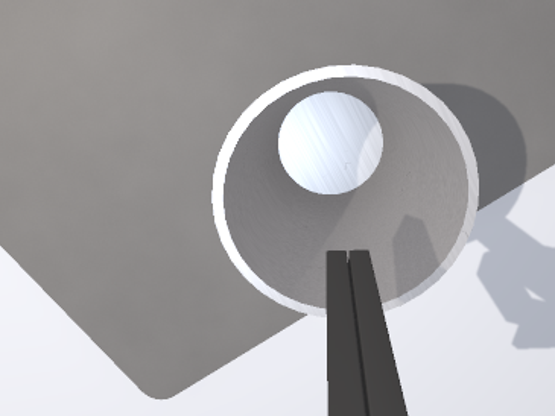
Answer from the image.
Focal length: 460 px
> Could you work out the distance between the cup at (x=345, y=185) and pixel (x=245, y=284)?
About 7.1 centimetres.
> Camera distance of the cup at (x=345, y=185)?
About 20.7 centimetres.
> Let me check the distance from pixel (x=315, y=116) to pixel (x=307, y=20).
About 4.0 centimetres.
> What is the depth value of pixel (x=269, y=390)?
About 25.6 centimetres.
